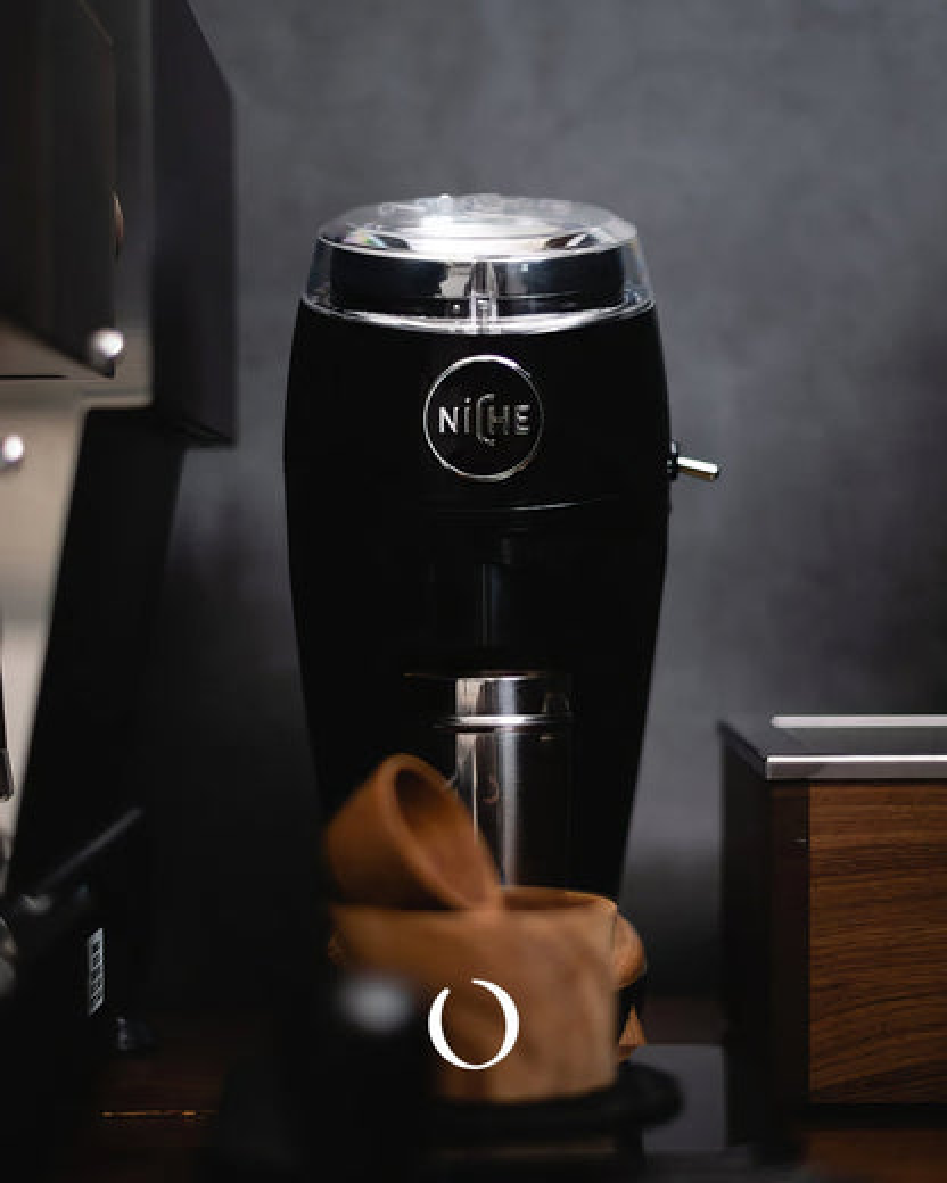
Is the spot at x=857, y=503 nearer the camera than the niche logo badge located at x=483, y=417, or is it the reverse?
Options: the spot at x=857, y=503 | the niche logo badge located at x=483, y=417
the niche logo badge located at x=483, y=417
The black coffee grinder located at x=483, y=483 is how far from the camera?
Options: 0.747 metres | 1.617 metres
0.747 metres
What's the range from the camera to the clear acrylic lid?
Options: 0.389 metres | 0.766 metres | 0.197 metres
0.766 metres
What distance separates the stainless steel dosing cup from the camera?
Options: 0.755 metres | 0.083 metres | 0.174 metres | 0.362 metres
0.755 metres
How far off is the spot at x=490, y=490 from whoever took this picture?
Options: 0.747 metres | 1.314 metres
0.747 metres
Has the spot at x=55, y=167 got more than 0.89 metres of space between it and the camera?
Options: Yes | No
No
